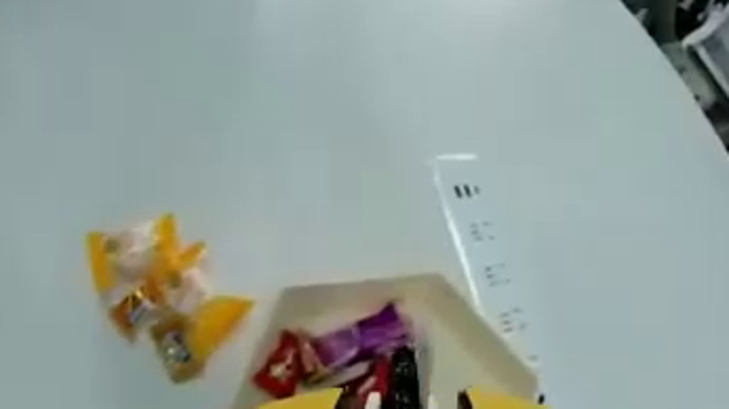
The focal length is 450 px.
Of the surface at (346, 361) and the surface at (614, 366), the surface at (346, 361) is higher.
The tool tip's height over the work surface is 18 centimeters.
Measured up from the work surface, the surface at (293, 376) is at 2 centimeters.
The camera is 31 centimeters above the work surface.
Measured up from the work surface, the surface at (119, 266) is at 2 centimeters.
